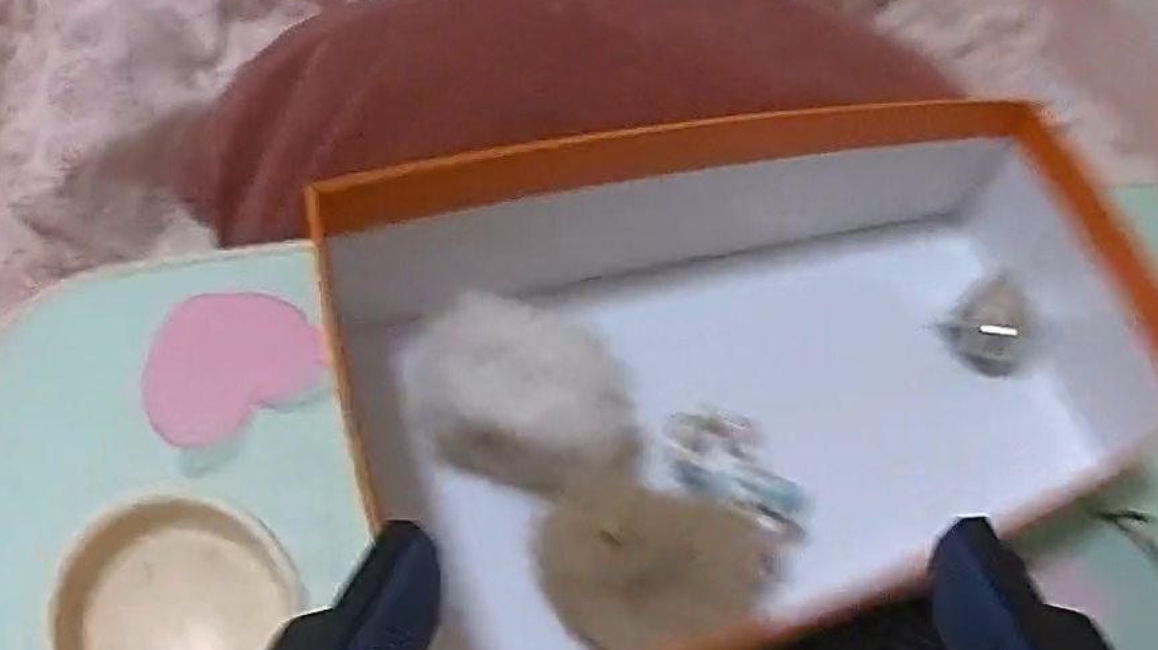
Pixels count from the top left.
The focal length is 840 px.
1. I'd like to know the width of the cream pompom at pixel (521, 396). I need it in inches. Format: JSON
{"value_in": 1.9}
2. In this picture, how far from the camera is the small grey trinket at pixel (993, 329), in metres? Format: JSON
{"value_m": 0.276}
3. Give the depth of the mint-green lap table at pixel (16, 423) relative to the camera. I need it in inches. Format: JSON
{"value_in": 7.7}
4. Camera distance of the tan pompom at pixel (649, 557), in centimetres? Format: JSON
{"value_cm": 19.5}
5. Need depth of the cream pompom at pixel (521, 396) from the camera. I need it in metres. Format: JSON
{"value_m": 0.203}
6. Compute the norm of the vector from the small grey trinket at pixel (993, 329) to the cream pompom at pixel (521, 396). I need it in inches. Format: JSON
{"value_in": 6.4}
